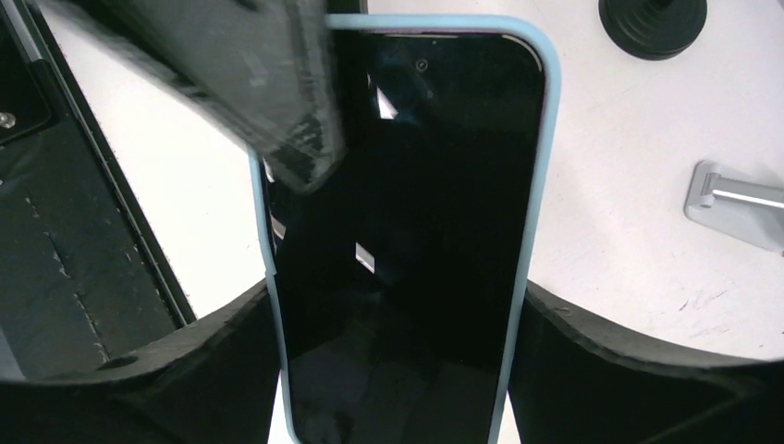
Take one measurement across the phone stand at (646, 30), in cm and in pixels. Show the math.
Physical span ≈ 9.8 cm
Opposite edges: (606, 30), (701, 30)
Span in the image = 701 − 606 = 95 px
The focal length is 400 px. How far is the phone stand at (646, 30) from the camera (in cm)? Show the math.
Depth = focal length × physical span ÷ span in the image = 400 × 9.8 ÷ 95 = 41.3 cm
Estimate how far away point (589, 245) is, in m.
0.39
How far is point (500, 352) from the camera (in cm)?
11.0
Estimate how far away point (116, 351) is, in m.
0.35
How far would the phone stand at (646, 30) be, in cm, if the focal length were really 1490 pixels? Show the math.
Depth = focal length × physical span ÷ span in the image = 1490 × 9.8 ÷ 95 = 153.7 cm
